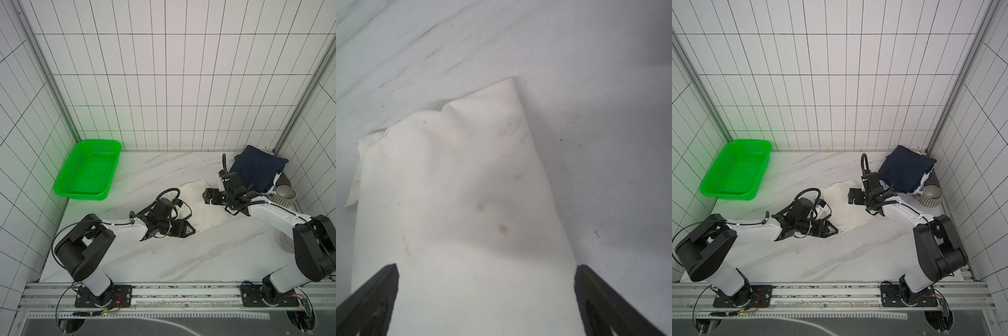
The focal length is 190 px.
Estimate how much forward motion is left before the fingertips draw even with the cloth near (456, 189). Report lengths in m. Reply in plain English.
About 0.100 m.
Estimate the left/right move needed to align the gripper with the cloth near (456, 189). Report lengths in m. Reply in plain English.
Roughly 0.027 m to the left for the cloth near (456, 189).
